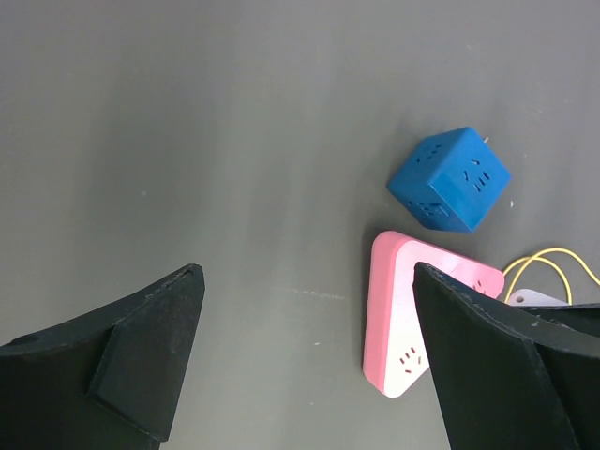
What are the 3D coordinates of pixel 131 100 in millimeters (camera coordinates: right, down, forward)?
(-119, -86, 251)

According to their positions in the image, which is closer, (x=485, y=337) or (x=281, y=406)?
(x=485, y=337)

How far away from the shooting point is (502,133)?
1.168ft

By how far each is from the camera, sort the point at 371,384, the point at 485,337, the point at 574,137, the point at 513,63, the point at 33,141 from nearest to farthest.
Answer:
the point at 485,337
the point at 33,141
the point at 371,384
the point at 513,63
the point at 574,137

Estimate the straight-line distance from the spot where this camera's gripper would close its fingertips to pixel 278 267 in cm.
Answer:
14.4

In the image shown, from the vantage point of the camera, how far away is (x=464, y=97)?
0.339 m

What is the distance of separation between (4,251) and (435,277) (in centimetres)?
26.1

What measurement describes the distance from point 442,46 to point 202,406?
1.200 feet

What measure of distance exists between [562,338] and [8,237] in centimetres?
29.1

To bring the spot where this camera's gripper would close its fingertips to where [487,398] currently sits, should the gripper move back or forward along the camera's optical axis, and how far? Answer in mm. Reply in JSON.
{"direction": "back", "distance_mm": 62}

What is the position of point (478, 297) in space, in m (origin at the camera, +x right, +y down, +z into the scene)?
(0.050, 0.021, 0.105)

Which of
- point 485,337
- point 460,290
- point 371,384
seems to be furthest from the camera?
point 371,384

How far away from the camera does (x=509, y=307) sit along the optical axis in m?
0.098

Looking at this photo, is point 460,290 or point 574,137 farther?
point 574,137

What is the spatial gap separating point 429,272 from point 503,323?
48mm

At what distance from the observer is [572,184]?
0.392 meters

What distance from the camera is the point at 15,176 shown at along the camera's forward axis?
0.232 metres

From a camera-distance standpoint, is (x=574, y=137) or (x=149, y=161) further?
(x=574, y=137)

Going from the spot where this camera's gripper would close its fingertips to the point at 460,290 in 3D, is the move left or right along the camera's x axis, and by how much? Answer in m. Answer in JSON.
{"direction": "right", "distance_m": 0.047}

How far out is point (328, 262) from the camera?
0.305m

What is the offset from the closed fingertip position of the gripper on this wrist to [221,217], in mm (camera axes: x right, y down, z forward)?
(-63, -26, 125)

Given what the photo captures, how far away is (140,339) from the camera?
95 millimetres

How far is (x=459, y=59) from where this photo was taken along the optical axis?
1.100 ft

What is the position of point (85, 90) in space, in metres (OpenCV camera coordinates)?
(-0.146, -0.090, 0.241)

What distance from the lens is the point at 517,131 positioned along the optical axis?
36.2 centimetres

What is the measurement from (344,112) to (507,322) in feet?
0.805

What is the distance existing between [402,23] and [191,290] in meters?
0.296
